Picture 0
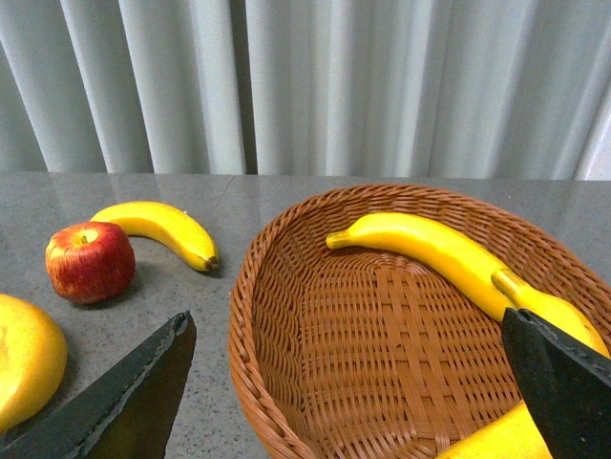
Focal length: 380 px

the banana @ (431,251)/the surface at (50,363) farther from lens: the banana @ (431,251)
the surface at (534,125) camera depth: 60.9 centimetres
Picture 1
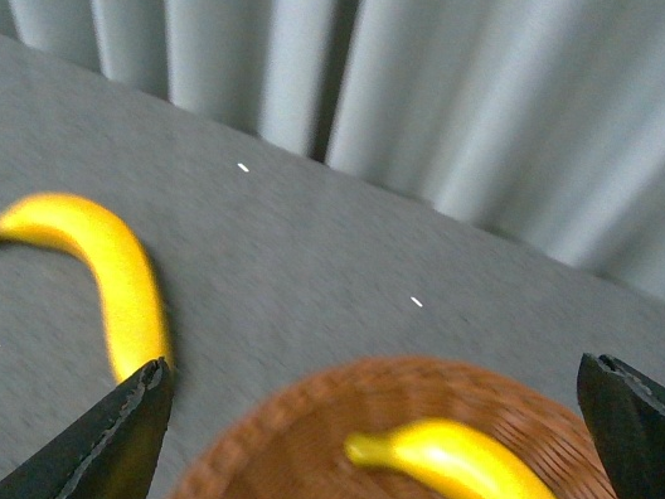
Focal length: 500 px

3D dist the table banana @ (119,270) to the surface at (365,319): 17.2 centimetres
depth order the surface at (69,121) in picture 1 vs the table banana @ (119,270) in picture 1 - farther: the surface at (69,121) in picture 1
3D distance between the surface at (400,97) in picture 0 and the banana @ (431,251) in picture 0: 33.5 centimetres
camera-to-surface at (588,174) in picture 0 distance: 61.3 centimetres
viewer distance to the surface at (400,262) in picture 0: 38.3 centimetres
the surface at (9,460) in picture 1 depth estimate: 25.8 centimetres
